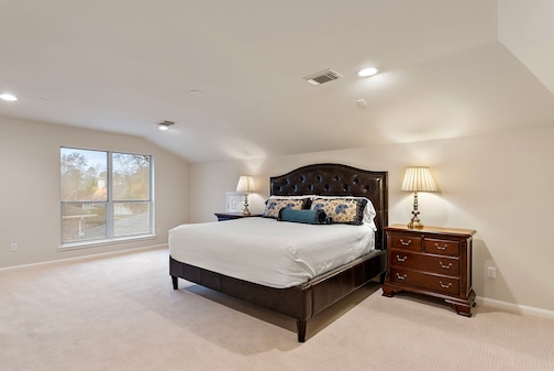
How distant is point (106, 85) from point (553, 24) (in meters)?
3.62

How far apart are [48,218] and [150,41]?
400 cm

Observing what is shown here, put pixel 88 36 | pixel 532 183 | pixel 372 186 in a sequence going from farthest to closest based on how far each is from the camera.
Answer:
pixel 372 186
pixel 532 183
pixel 88 36

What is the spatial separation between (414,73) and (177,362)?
309cm

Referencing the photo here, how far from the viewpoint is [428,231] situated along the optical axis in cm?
338

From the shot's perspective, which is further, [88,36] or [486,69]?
[486,69]

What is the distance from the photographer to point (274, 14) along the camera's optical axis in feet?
6.66

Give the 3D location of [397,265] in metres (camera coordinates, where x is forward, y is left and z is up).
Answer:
(3.58, -1.32, -0.90)

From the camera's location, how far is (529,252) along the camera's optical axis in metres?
3.31

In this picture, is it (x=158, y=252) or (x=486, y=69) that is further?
(x=158, y=252)

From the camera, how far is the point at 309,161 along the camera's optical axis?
16.5 feet

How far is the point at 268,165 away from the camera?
559 centimetres

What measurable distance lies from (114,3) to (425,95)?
2.81 meters

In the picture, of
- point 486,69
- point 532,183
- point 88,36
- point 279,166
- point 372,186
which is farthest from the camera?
point 279,166

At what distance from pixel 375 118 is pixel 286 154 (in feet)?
6.07

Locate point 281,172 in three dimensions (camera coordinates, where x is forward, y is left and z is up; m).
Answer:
(5.41, -0.06, 0.22)

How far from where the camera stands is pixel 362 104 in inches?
141

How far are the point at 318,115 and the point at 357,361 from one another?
2.74 m

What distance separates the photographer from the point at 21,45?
2304 millimetres

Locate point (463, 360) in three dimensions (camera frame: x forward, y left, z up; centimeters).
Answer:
(233, -132, -126)

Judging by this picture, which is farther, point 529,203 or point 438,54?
point 529,203

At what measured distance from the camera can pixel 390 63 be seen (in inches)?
109

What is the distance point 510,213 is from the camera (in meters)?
3.42
